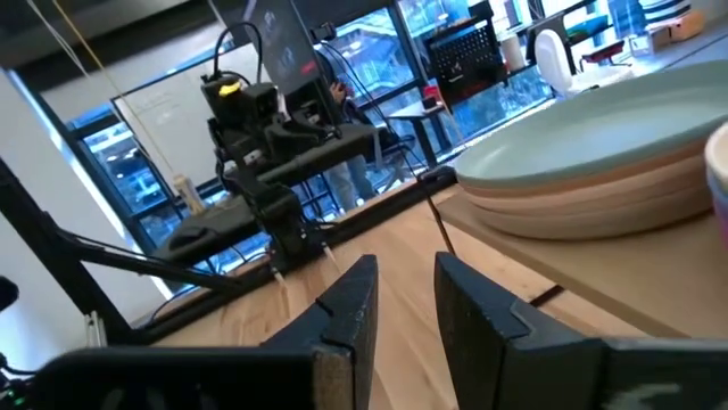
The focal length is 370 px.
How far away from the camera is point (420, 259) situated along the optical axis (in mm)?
572

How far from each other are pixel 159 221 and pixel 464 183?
372.9 cm

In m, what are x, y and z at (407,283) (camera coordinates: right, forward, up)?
(0.052, 0.527, -0.110)

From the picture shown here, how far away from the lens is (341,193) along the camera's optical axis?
10.827ft

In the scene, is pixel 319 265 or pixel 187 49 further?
pixel 187 49

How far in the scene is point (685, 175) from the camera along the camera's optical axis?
16.8cm

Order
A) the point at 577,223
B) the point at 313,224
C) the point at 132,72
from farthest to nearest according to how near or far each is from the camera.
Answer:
1. the point at 132,72
2. the point at 313,224
3. the point at 577,223

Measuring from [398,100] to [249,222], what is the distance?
96.73 inches

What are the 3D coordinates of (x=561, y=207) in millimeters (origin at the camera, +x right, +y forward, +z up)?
(99, 192, -1)

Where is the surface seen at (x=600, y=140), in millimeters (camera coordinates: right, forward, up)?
(181, 290, 52)

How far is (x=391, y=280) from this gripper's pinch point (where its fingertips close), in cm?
45.3

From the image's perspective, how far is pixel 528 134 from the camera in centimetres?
33.6

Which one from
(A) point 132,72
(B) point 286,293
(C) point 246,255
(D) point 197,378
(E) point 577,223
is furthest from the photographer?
(A) point 132,72

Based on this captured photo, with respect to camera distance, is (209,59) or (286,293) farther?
(209,59)

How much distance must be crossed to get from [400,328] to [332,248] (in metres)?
0.340

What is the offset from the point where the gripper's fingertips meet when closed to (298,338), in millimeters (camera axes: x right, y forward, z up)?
(-22, -50, -3)

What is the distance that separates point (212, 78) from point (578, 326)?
600 mm

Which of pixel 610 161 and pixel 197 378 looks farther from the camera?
pixel 610 161

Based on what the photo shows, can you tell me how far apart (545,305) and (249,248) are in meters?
0.857

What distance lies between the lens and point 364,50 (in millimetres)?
3097

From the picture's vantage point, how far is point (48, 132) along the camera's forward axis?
2.976 m

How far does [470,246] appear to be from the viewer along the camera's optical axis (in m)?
0.546

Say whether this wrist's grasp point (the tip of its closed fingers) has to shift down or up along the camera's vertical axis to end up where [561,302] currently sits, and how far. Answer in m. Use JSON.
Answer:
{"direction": "down", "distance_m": 0.080}

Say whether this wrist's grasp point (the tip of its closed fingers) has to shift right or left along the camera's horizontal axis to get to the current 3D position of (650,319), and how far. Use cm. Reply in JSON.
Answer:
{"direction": "right", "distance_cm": 10.2}

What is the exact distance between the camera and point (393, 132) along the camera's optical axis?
3.569m

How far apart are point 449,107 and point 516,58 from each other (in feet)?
1.959

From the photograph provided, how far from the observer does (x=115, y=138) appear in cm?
313.2
